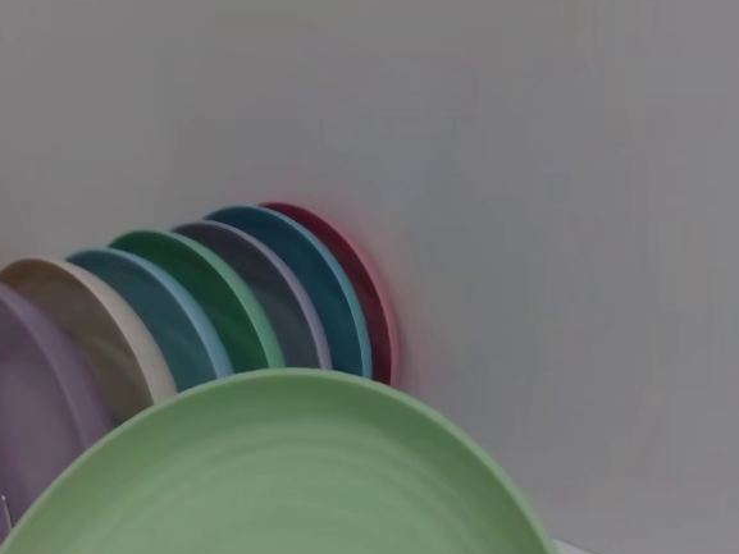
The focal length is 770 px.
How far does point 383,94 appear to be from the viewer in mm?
461

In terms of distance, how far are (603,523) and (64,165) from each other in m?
0.51

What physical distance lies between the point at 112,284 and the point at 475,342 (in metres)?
0.21

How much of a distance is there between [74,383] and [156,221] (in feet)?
0.91

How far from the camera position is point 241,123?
1.772ft

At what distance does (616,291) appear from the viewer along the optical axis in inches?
16.02

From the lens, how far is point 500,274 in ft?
1.47

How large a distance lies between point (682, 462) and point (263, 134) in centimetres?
33.1

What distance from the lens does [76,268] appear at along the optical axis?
0.40m

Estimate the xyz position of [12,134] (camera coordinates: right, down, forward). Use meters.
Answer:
(-0.315, -0.126, 0.701)

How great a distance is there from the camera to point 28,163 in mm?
699

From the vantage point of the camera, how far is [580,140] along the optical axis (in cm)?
39.6

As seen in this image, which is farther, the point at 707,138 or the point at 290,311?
the point at 290,311

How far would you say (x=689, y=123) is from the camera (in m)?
0.36

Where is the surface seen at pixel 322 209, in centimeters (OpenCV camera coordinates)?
(-3.2, -4.5, 51.8)

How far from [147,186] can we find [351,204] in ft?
0.66

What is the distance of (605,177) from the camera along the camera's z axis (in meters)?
0.39

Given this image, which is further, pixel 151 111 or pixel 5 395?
pixel 151 111

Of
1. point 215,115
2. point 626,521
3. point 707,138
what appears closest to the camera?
point 707,138

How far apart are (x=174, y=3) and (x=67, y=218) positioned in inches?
9.51

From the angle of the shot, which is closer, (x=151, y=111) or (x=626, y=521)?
(x=626, y=521)

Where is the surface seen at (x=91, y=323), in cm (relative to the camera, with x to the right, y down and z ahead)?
(-14.2, 2.4, 40.3)

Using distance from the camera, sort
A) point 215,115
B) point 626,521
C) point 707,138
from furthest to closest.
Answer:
point 215,115 > point 626,521 > point 707,138
